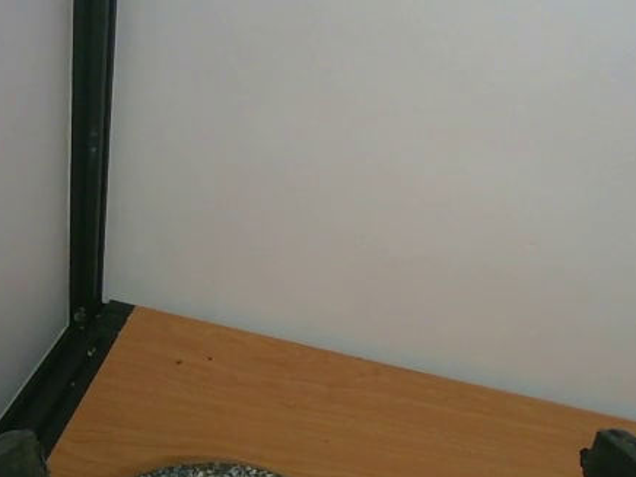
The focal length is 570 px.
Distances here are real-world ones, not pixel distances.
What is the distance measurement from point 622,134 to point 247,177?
371 millimetres

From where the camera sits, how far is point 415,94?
55.1 centimetres

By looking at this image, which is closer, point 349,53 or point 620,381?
point 349,53

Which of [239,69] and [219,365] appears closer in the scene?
[239,69]

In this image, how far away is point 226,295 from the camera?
669 mm

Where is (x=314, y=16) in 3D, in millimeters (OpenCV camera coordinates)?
(-4, -201, 525)

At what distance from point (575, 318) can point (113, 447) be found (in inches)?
20.13

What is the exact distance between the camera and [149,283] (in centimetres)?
66.9

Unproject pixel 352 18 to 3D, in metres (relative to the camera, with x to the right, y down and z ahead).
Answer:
(0.031, -0.199, 0.524)

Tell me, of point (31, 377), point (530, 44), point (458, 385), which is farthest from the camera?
point (458, 385)

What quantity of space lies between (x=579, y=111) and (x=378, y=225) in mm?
222

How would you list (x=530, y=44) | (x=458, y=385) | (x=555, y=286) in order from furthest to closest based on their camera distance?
(x=458, y=385)
(x=555, y=286)
(x=530, y=44)

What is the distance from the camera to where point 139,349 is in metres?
0.605

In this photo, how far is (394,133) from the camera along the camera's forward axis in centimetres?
56.9

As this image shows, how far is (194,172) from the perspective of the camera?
1.972ft

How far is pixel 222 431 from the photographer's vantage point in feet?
1.767

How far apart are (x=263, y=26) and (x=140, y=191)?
21.9cm

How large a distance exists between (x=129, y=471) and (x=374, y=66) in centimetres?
42.5

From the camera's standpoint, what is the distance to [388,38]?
530 mm

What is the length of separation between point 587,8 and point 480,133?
137 mm

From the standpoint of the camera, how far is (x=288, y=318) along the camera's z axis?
679 mm

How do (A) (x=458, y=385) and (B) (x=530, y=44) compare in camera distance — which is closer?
(B) (x=530, y=44)

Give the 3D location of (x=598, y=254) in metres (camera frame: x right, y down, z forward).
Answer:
(0.301, 0.017, 0.616)
